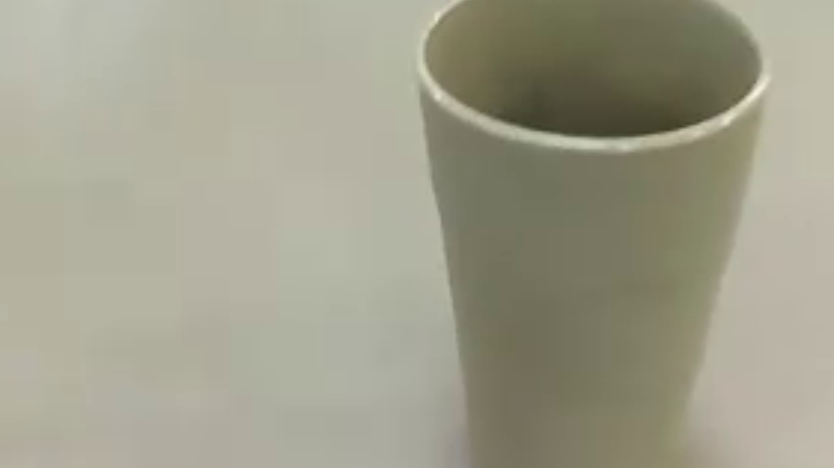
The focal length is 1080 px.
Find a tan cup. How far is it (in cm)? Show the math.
Pixel: (594, 102)
Endpoints: (448, 254), (728, 254)
Apparent size = 728 - 448 = 280 px
Real size ≈ 7.0 cm
Depth = focal length × real size / apparent size = 1080 × 7.0 / 280 = 27.0 cm
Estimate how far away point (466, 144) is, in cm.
23.7
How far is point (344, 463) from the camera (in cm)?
35.9
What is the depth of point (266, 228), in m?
0.467
